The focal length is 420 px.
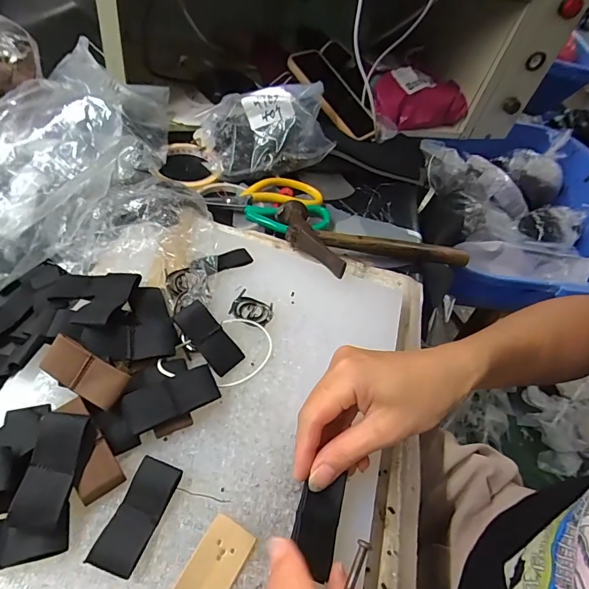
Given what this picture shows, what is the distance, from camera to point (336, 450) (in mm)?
257

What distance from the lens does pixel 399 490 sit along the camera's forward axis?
0.306m

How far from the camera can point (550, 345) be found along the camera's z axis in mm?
319

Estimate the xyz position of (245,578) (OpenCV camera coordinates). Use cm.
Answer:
(-2.8, 16.2, 23.7)

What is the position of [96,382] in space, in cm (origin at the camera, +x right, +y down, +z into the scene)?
(-12.6, 5.6, 26.3)

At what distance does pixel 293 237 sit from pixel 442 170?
2.062ft

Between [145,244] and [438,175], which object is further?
[438,175]

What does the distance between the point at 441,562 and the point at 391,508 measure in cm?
13.2

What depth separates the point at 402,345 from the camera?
391 millimetres

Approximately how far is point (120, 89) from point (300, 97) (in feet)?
0.746

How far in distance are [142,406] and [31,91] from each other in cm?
27.8

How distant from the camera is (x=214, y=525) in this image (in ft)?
0.818

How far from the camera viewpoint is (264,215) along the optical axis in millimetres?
489

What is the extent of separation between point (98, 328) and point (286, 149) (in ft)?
1.200

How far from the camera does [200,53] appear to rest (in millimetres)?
723

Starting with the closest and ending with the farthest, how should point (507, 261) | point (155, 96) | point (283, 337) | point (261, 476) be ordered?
1. point (261, 476)
2. point (283, 337)
3. point (155, 96)
4. point (507, 261)

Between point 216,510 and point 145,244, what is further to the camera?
point 145,244

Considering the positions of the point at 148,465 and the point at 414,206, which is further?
the point at 414,206

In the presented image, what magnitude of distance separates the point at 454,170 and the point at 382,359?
2.692 ft

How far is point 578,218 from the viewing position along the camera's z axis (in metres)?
0.879

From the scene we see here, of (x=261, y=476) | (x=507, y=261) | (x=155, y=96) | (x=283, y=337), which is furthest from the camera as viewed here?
(x=507, y=261)

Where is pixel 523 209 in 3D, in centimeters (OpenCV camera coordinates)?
(52.4, -19.6, 95.2)

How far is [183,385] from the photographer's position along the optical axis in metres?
0.283
